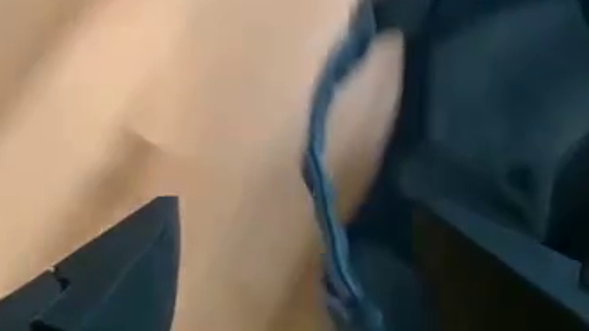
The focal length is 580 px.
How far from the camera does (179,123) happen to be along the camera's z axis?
22.8 cm

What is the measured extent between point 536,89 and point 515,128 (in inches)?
0.65

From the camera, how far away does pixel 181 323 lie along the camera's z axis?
206 millimetres

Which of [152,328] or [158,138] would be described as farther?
[158,138]

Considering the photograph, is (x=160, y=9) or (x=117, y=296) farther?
(x=160, y=9)

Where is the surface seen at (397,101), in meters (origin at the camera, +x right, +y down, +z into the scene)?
(0.043, -0.027, 0.243)

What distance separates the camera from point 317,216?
218mm

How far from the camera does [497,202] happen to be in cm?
22.0

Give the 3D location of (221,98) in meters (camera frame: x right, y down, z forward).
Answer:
(-0.030, -0.028, 0.234)

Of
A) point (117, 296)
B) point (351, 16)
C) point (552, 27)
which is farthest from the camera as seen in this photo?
point (351, 16)

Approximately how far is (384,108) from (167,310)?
0.561ft

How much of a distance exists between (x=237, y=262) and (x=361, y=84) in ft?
0.306

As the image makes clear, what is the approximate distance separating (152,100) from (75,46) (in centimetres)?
4.0

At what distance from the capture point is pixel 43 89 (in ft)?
0.720

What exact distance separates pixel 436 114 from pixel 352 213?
50mm

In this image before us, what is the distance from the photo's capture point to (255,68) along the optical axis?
0.241 meters

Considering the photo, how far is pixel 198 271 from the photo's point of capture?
0.698ft

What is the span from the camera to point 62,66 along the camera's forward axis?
0.224 m

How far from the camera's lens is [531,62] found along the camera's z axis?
21.8cm

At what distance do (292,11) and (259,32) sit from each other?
0.019 metres

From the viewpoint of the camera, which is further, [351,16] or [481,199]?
[351,16]

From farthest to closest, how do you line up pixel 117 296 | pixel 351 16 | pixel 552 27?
pixel 351 16
pixel 552 27
pixel 117 296

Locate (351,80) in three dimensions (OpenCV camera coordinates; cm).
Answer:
(2.4, -3.7, 24.8)
